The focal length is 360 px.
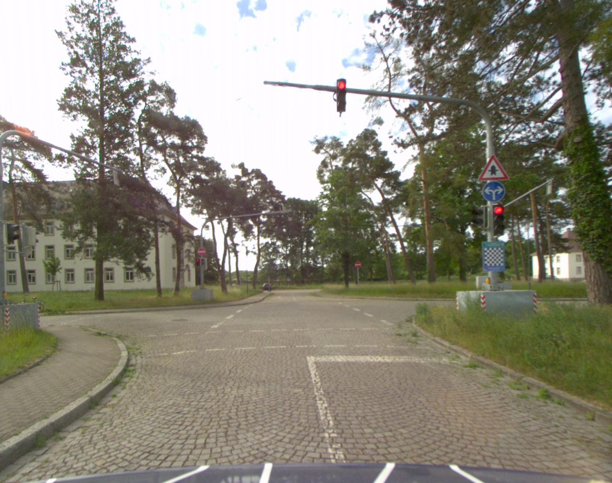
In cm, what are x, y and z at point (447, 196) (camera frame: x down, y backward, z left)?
(-425, -3865, -1385)

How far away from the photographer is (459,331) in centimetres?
859

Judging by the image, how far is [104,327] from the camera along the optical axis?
1384 cm

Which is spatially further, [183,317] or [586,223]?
[183,317]

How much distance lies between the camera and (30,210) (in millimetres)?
41564

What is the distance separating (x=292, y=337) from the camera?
10.7 metres

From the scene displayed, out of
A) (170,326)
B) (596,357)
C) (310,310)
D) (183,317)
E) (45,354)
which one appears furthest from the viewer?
(310,310)

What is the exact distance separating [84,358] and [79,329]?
23.9 ft

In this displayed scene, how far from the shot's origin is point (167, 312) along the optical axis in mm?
20653

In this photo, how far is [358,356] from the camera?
792 cm

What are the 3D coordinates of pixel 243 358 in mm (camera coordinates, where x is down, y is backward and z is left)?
(2586, -7646, 1406)

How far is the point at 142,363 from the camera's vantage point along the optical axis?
25.9 feet

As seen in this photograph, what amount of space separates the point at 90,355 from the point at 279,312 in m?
11.2

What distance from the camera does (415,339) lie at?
395 inches

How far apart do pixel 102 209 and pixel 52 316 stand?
7.81 m

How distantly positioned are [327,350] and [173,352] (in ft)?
12.8

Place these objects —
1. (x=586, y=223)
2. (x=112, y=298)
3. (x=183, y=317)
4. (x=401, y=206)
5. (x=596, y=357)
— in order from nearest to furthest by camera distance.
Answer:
(x=596, y=357)
(x=586, y=223)
(x=183, y=317)
(x=112, y=298)
(x=401, y=206)

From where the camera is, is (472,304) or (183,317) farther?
(183,317)

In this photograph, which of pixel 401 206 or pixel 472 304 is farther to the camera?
pixel 401 206

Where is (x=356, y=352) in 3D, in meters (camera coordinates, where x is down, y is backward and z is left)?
(2.61, -8.34, -1.13)

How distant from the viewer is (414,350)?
8.93 metres

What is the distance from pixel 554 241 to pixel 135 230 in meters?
74.2

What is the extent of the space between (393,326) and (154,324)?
376 inches
